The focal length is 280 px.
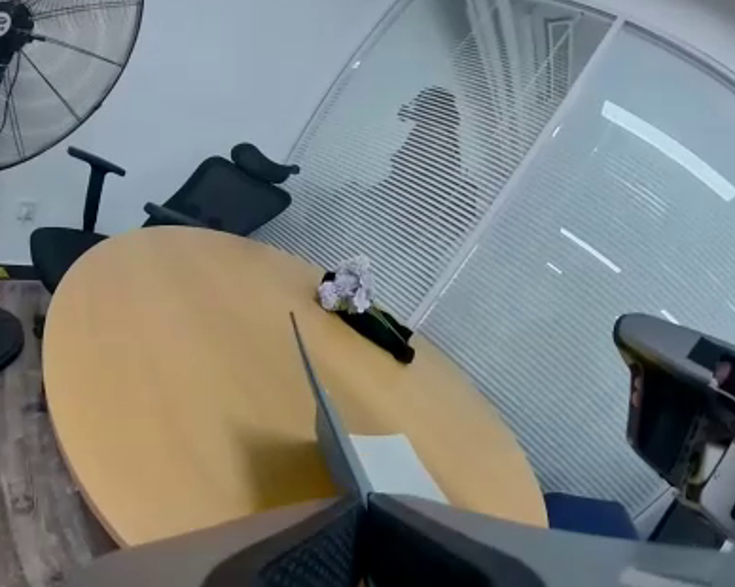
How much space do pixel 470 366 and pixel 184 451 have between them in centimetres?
94.8

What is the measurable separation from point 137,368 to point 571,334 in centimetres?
106.5

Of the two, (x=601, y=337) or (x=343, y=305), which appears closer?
(x=343, y=305)

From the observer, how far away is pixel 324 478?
225 millimetres

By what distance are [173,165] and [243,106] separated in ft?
1.493

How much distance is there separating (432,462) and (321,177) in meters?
1.386

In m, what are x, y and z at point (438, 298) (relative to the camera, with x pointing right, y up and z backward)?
(0.264, -0.013, -1.052)

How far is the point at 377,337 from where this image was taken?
2.167ft

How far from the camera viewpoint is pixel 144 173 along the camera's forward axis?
3.893ft

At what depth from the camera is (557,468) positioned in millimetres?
737

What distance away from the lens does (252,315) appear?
1.413 ft

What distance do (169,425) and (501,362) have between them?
965mm

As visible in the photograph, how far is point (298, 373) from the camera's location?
1.181 feet

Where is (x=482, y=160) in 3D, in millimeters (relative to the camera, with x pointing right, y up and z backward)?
(430, 521, -1037)

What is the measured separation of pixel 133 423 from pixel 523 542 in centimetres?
24.7

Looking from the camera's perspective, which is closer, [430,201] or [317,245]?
[430,201]

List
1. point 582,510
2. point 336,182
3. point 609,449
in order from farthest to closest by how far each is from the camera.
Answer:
point 336,182, point 609,449, point 582,510

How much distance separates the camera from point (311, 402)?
32.1cm

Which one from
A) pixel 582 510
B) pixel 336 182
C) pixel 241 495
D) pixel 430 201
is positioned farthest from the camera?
pixel 336 182

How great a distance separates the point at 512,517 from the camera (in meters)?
0.322

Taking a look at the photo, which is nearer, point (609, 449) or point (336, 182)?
point (609, 449)

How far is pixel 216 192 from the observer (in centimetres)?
119.3

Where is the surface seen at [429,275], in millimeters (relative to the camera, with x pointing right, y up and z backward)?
(232, 72, -1080)
